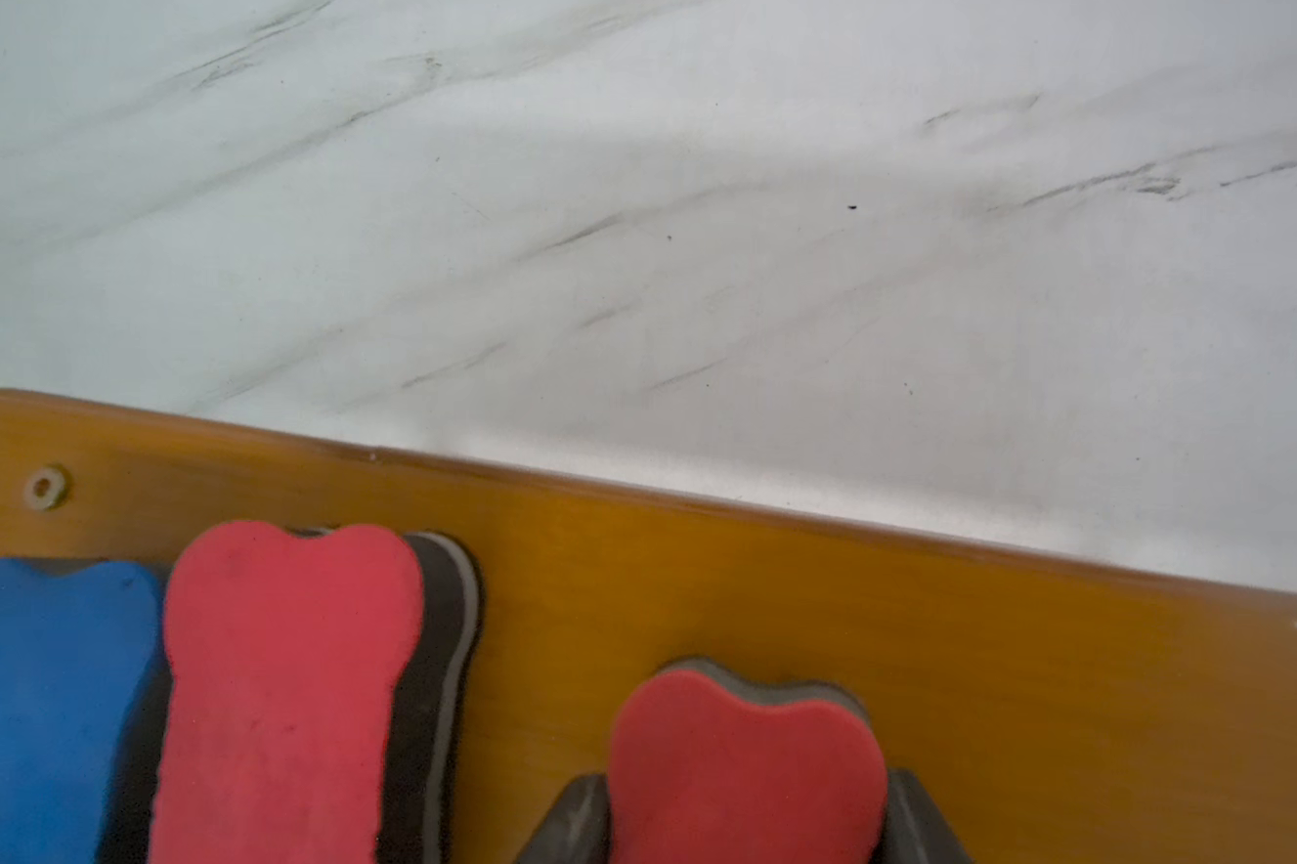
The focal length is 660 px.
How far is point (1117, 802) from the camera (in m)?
0.101
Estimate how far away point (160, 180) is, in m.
0.296
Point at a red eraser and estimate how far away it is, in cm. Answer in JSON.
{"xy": [801, 786], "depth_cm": 7.5}
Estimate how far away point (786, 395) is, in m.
0.265
